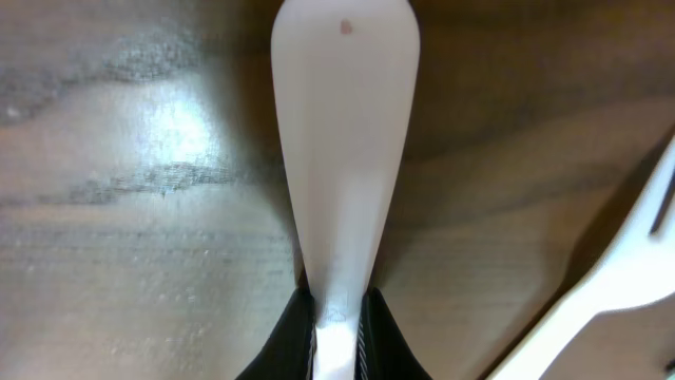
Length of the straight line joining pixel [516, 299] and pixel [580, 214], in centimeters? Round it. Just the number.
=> 4
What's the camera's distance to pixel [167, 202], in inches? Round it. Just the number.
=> 3
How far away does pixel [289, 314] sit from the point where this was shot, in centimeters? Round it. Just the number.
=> 8
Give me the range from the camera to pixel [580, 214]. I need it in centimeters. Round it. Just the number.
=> 8
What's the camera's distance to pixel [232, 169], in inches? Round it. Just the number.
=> 3
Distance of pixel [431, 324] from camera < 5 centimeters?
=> no
